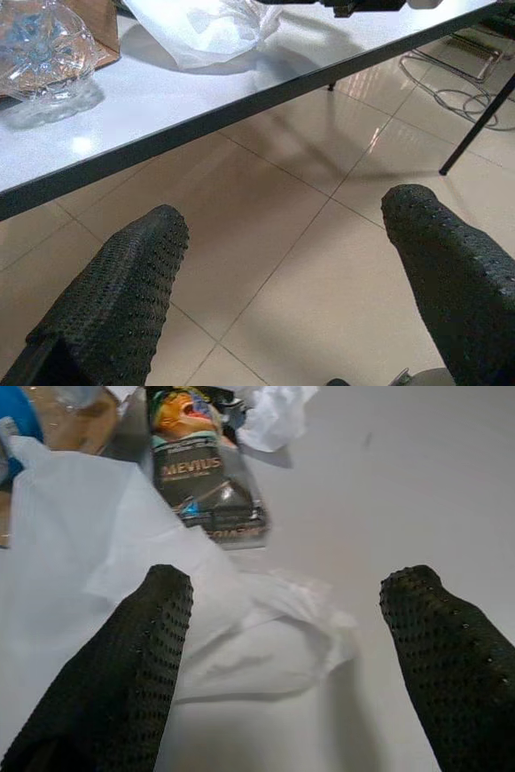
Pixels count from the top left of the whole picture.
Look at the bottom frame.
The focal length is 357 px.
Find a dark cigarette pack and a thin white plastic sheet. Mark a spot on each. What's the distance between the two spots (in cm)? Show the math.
Dark cigarette pack: pixel (200, 462), depth ≈ 17.3 cm
Thin white plastic sheet: pixel (113, 541), depth ≈ 12.4 cm
Offset in the image plane ≈ 4.6 cm
Depth offset = 17.3 − 12.4 = 4.9 cm
Total distance = √(offset in the image plane² + depth offset²) = √(4.6² + 4.9²) = 6.7 cm
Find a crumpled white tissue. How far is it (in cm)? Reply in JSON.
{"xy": [268, 400], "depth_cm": 23.1}
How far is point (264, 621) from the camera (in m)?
0.146
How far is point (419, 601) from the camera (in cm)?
8.2
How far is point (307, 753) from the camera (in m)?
0.118
